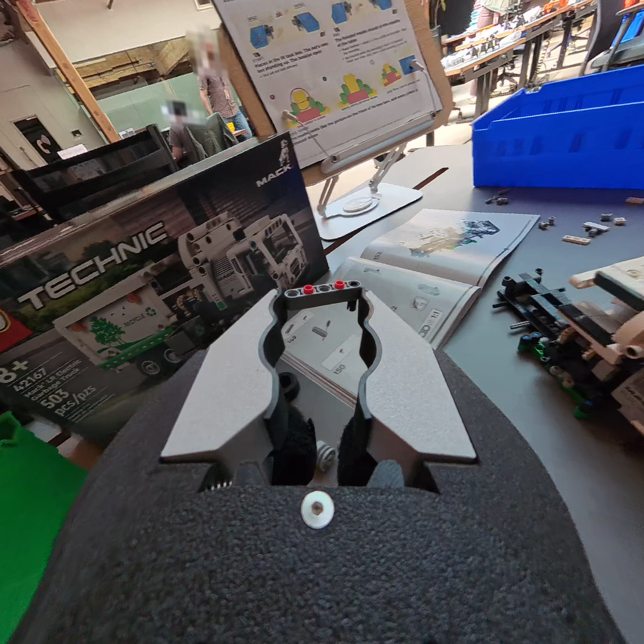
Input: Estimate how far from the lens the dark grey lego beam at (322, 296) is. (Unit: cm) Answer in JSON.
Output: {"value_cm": 13.1}
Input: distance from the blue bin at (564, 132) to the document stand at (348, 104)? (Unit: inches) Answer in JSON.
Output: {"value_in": 11.9}
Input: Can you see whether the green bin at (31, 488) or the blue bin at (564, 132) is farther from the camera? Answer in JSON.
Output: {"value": "blue bin"}
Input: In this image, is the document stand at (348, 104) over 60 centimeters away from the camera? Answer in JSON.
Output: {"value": false}
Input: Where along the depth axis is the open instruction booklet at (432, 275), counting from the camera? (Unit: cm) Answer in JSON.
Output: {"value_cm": 34.0}
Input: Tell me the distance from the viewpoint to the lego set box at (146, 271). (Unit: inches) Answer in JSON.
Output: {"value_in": 9.9}
